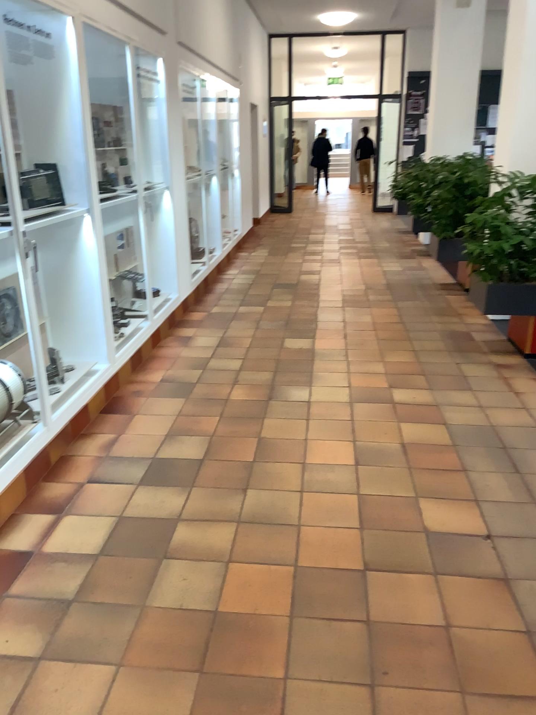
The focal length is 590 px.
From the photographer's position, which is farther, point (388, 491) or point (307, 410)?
point (307, 410)

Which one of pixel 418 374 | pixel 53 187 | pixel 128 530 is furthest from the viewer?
pixel 418 374

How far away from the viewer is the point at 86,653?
6.02 feet

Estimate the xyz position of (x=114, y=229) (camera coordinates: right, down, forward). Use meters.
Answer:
(-1.21, -0.96, 4.73)

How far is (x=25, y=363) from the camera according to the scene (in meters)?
2.93

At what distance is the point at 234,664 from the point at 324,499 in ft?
3.07

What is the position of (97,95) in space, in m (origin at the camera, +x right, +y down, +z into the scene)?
(-1.25, -1.89, 4.39)

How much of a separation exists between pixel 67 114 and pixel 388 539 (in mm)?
2791

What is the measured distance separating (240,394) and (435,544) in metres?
1.69

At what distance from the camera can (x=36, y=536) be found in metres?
2.39

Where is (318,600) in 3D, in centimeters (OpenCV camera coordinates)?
(18, 86, 203)

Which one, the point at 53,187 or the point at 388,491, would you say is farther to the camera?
the point at 53,187

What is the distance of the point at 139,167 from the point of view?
4.75 metres

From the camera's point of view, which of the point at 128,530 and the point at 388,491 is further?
the point at 388,491

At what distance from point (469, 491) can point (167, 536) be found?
133 centimetres

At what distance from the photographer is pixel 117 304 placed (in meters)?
4.67

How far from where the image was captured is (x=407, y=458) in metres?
2.93

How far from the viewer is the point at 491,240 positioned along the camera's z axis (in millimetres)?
4281

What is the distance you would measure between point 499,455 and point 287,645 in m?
1.59

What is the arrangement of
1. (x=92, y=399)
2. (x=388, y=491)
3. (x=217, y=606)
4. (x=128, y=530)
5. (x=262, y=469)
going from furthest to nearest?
(x=92, y=399) → (x=262, y=469) → (x=388, y=491) → (x=128, y=530) → (x=217, y=606)

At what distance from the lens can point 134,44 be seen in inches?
163

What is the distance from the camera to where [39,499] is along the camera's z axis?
2646mm

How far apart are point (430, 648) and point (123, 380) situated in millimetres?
2675
